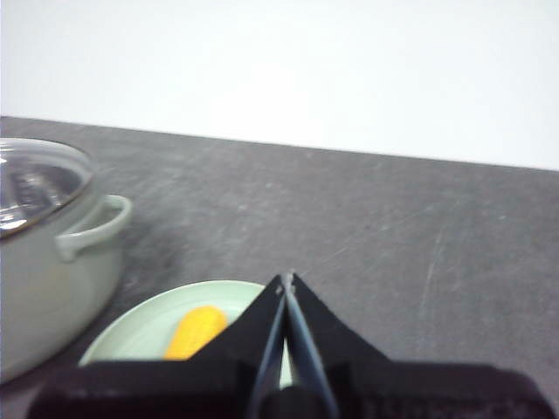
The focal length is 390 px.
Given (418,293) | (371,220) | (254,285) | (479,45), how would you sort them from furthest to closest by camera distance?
(479,45) → (371,220) → (418,293) → (254,285)

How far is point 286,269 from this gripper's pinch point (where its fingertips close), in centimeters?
33.3

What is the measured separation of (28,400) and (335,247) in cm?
34.5

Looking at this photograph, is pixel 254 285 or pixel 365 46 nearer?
pixel 254 285

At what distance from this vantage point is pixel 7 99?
0.941m

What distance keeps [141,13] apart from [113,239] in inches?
22.90

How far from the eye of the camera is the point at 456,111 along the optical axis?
71.0 cm

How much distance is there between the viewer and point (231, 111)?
0.818 m

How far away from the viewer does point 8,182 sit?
0.425m

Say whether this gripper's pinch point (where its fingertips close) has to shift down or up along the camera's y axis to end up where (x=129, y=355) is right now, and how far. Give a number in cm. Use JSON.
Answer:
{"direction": "down", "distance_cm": 10.2}

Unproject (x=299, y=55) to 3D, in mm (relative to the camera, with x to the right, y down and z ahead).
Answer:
(23, -284, 732)

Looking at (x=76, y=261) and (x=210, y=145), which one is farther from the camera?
(x=210, y=145)

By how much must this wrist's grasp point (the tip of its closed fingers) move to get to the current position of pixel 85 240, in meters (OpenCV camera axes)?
(-0.157, -0.001, 0.175)

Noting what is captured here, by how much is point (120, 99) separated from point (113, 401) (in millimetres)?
922

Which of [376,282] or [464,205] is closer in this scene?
[376,282]

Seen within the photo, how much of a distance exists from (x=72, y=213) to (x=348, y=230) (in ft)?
1.114

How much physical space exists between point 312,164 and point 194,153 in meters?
0.236

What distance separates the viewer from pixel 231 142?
0.831 metres

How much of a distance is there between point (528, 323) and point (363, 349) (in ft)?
1.274

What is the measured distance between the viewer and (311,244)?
19.99 inches

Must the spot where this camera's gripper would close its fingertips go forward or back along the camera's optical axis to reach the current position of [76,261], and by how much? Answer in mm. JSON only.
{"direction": "forward", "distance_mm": 189}

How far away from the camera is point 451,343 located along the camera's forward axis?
368 mm

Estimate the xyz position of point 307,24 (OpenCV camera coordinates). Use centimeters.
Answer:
(3.6, -32.8, 70.4)

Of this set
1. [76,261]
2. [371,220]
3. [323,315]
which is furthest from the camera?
[371,220]

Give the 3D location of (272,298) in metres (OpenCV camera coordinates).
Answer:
(-0.004, 0.025, 0.108)

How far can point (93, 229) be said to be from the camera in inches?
12.20

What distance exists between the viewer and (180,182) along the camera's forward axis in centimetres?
66.2
